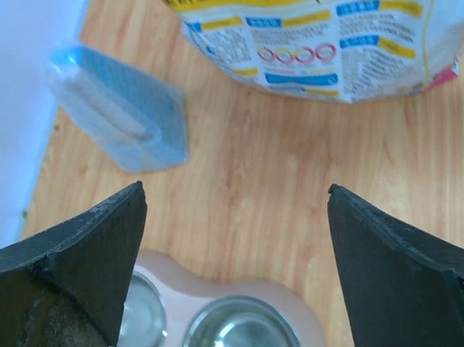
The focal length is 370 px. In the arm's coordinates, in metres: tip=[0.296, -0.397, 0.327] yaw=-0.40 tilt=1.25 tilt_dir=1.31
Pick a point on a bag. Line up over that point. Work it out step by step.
Bag: at (327, 20)
Where the gripper would land: (332, 247)
Error right in the picture ≈ 0.030 m
Error up in the picture ≈ 0.167 m
Picture right, in the arm's axes = (cos(yaw), sin(yaw)) = (cos(-0.40), sin(-0.40)) = (0.921, -0.389)
Picture up, in the arm's axes = (-sin(yaw), cos(yaw)) = (0.389, 0.921)
Move = error right × picture right + error up × picture up = 0.030 × (0.921, -0.389) + 0.167 × (0.389, 0.921) = (0.093, 0.142) m
Target = tip + move = (0.296, -0.397) + (0.093, 0.142) = (0.389, -0.255) m
Distance to move = √(0.093² + 0.142²) = 0.170 m
Lined up before moving (within 0.02 m)? 0.170 ≥ 0.02, so no
